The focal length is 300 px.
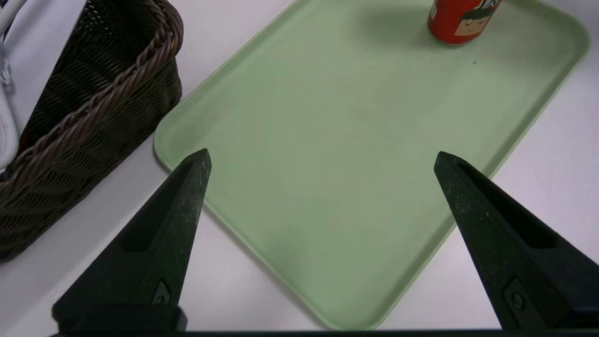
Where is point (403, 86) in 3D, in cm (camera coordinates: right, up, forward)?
(10.4, 8.4, 30.0)

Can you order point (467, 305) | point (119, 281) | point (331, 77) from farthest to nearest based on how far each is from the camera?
point (331, 77) > point (467, 305) > point (119, 281)

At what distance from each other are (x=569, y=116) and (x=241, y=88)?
12.46 inches

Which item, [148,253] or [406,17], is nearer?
[148,253]

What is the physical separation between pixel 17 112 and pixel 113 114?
6.8 centimetres

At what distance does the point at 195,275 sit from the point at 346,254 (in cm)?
13.1

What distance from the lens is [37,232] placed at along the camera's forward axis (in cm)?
27.4

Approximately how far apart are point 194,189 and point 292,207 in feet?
0.559

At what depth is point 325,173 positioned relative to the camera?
278 mm

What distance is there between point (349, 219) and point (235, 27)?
0.256 m

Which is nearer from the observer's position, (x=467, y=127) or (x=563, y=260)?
(x=563, y=260)

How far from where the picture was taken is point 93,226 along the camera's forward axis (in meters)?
0.282

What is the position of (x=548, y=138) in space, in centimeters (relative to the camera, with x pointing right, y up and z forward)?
(22.8, 3.0, 27.3)

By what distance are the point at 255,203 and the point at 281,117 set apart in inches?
3.55

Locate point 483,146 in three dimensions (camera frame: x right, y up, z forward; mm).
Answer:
(168, 22, 273)

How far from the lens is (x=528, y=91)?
28.7 cm

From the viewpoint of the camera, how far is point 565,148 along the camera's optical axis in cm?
26.8

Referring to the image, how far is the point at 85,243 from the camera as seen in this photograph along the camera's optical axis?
27.7cm

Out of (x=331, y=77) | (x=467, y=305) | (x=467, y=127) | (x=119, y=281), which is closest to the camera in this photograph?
(x=119, y=281)

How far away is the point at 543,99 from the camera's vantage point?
0.283 m

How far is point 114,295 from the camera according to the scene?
6.3cm

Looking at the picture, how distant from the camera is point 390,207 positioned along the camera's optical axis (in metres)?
0.262

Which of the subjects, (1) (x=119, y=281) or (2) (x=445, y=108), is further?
(2) (x=445, y=108)
